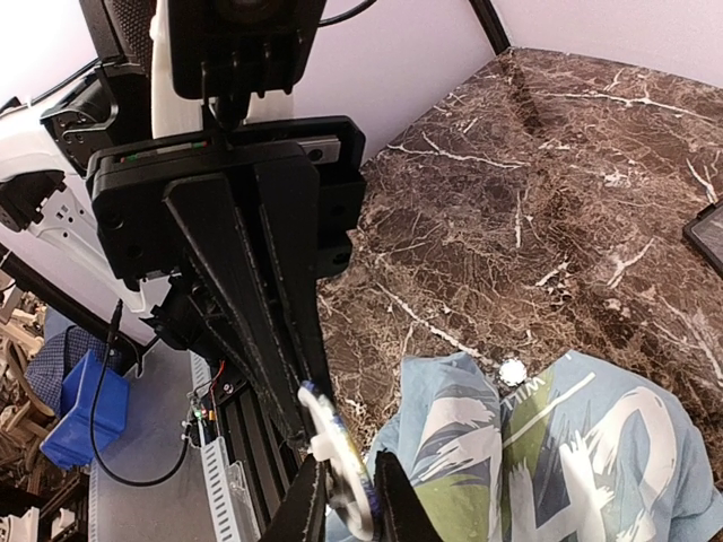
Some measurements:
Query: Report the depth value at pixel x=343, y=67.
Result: around 622 millimetres
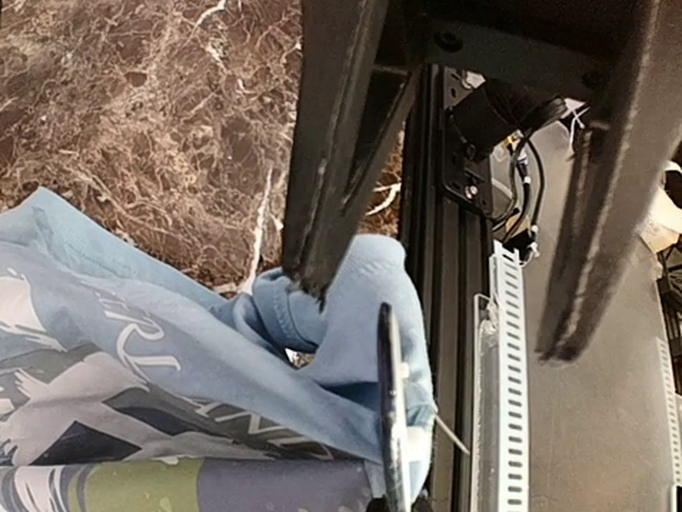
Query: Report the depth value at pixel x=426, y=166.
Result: around 461 millimetres
